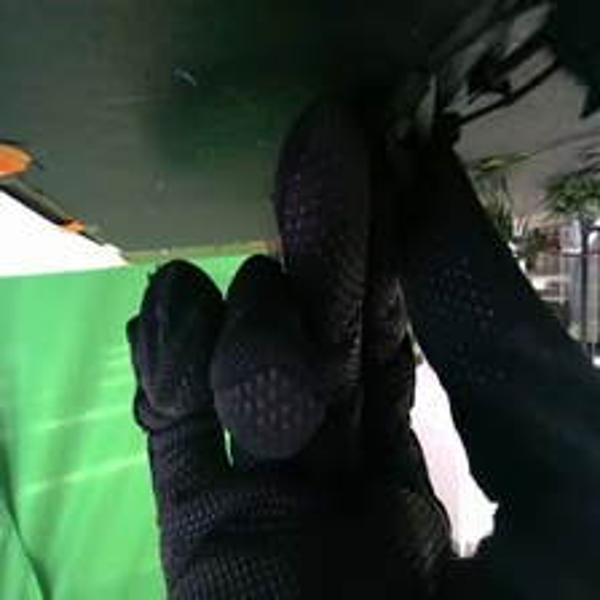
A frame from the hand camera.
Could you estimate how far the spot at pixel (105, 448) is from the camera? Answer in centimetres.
104.2 cm.
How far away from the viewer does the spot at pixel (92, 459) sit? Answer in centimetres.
The camera is 102.6 cm from the spot at pixel (92, 459).
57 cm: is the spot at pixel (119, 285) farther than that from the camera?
yes
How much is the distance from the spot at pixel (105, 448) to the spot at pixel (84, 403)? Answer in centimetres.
Looks like 11.3 cm.
